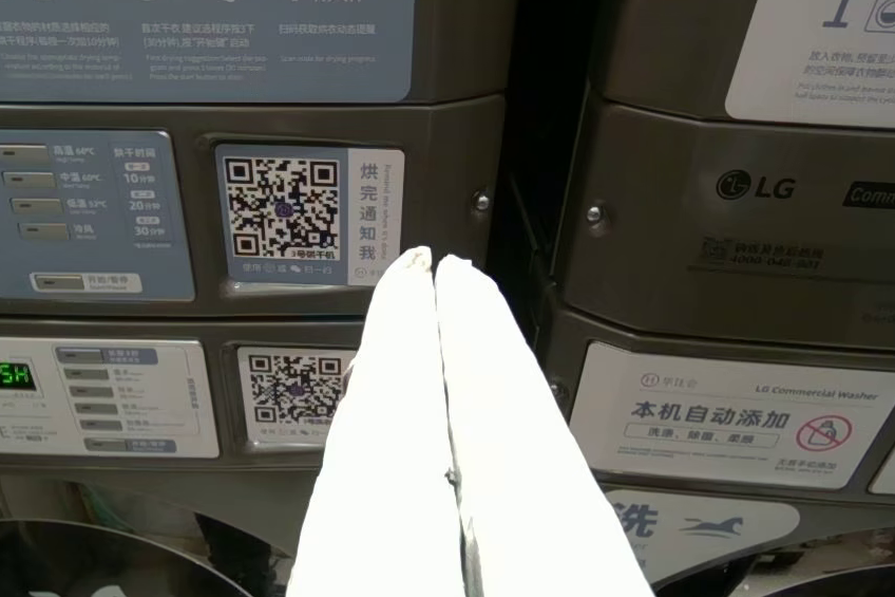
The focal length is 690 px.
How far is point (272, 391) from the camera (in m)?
0.468
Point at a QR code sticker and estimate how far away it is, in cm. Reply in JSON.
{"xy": [282, 190], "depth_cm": 37.8}
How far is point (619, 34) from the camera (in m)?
0.347
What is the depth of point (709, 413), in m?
0.452
